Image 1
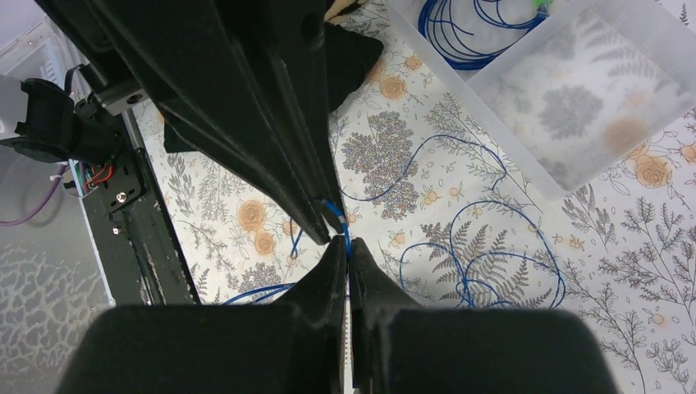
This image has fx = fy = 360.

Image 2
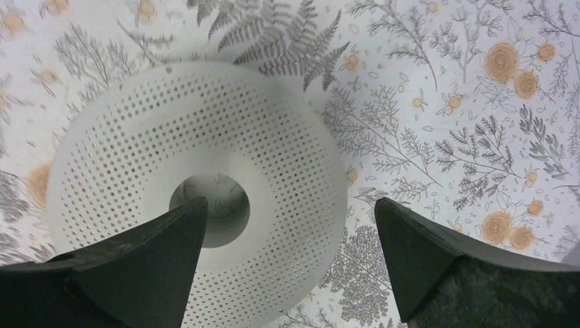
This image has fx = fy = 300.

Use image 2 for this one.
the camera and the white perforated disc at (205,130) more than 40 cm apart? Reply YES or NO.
NO
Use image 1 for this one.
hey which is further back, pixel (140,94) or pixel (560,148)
pixel (560,148)
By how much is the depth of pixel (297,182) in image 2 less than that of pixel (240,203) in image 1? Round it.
25 cm
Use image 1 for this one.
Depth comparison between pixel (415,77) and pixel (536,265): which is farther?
pixel (415,77)
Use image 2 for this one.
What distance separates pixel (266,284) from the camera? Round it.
approximately 22 cm
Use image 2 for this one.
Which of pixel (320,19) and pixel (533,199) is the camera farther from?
pixel (533,199)
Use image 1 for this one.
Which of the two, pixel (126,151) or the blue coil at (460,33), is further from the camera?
pixel (126,151)
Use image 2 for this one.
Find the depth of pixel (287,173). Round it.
approximately 21 cm
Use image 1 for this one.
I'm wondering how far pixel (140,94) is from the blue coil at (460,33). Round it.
approximately 38 cm
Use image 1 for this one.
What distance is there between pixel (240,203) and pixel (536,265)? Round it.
approximately 36 cm
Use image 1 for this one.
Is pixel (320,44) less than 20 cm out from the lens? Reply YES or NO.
YES
